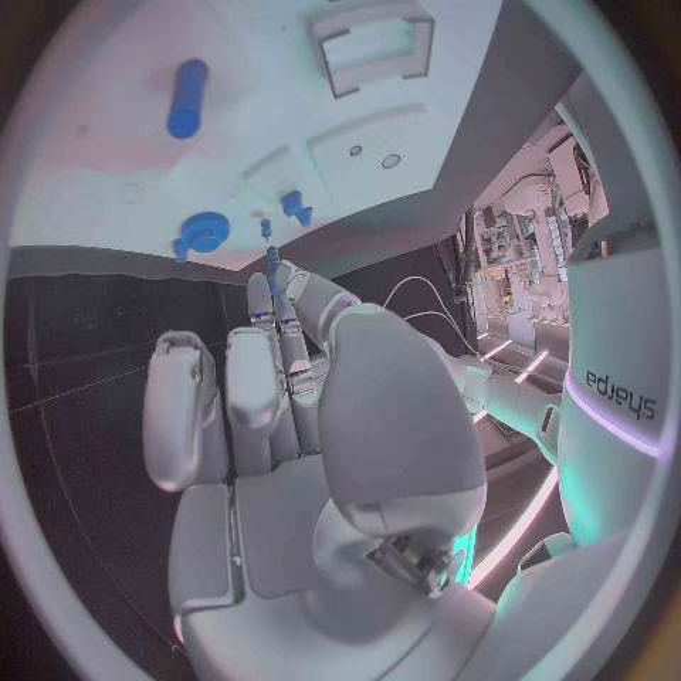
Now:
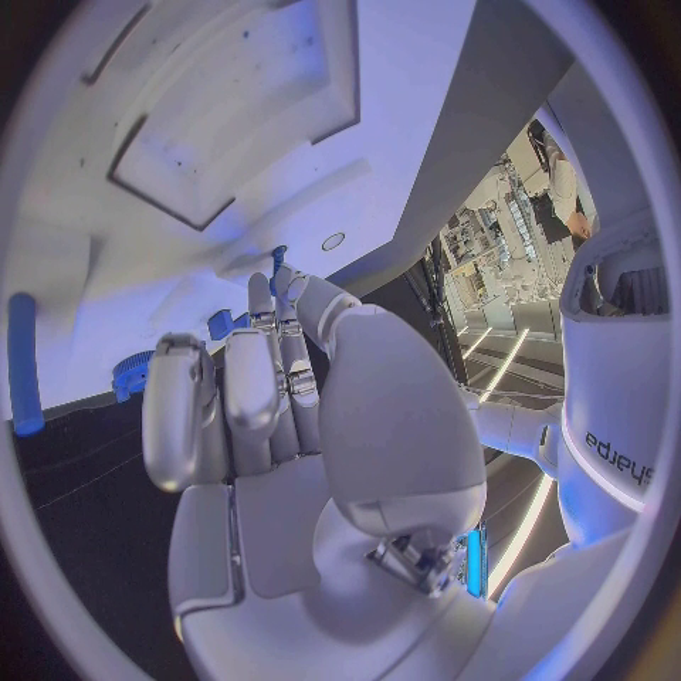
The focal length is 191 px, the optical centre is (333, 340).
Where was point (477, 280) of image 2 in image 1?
[505, 286]
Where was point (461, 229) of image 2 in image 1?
[497, 232]
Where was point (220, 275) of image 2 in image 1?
[310, 152]
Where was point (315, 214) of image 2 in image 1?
[385, 132]
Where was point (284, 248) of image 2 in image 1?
[359, 149]
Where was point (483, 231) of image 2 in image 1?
[518, 239]
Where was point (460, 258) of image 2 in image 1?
[492, 261]
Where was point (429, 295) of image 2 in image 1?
[456, 272]
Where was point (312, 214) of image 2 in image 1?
[383, 131]
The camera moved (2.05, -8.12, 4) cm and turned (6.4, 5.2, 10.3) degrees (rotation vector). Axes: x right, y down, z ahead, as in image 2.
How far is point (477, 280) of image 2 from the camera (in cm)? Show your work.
Same point in image 1: (505, 286)
Lens distortion: too large to triangulate
Estimated depth ≈ 262.7 cm
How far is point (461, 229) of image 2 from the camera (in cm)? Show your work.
Same point in image 1: (497, 232)
Lens distortion: too large to triangulate
Estimated depth ≈ 257.0 cm
